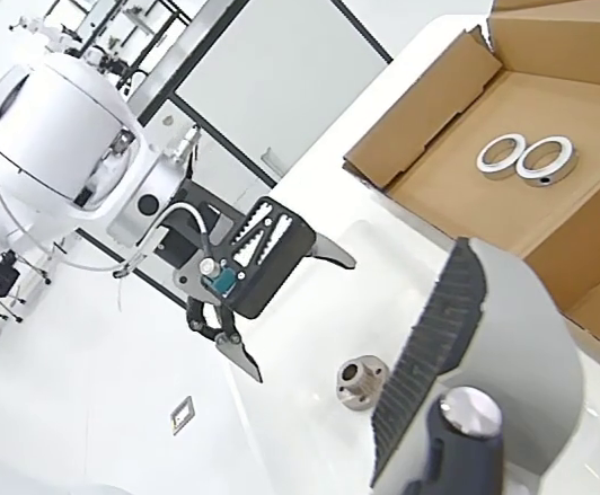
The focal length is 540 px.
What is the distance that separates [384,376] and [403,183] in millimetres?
266

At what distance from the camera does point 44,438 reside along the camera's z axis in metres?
2.787

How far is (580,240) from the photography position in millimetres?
433

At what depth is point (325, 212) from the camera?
79.6 cm

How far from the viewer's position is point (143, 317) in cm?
289.0

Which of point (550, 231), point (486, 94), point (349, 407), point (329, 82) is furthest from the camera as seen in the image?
point (329, 82)

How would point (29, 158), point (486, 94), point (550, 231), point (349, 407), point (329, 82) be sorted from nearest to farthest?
point (29, 158), point (550, 231), point (349, 407), point (486, 94), point (329, 82)

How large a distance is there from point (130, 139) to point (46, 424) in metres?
3.054

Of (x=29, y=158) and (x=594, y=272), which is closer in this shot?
(x=29, y=158)

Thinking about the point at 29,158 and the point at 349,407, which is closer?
the point at 29,158

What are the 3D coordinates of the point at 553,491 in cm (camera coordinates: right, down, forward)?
(16.2, 16.0, 38.1)

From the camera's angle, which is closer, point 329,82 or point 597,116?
point 597,116

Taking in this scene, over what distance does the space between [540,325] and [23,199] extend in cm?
34.5

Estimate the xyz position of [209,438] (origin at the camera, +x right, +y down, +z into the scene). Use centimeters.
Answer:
(-32.9, 66.4, 183.4)

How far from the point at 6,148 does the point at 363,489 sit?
39.3 centimetres

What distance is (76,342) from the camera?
3.312m

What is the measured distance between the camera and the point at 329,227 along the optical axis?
765 mm

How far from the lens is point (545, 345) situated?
0.094 meters

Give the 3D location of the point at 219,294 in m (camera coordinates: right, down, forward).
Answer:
(-0.050, 0.028, 0.311)

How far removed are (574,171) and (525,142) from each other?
2.95 inches

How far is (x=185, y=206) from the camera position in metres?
0.373

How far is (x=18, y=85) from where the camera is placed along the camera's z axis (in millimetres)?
335

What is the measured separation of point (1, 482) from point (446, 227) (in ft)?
1.640
